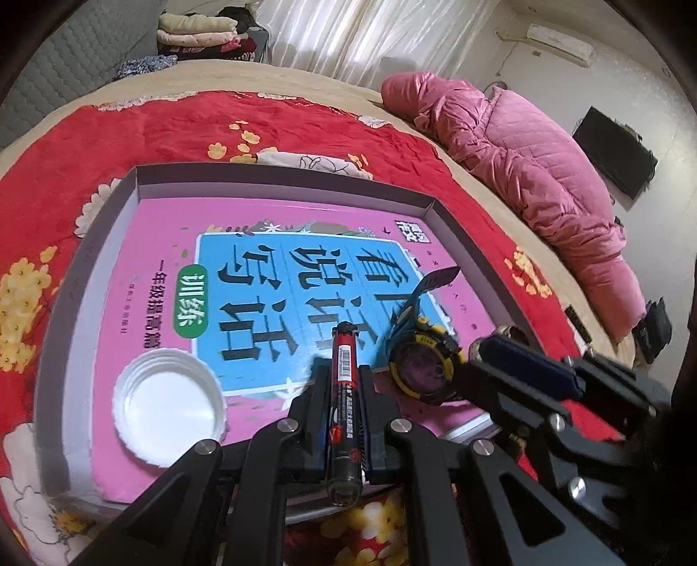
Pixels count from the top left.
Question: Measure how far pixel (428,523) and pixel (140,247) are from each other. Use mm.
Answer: 200 mm

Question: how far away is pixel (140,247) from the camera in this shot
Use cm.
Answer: 13.6 cm

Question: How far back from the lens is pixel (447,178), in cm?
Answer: 42.7 cm

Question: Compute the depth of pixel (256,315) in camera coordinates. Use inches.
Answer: 5.5 in

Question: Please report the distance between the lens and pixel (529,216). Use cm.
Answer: 56.3 cm

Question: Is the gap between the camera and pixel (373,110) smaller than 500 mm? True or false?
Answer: False

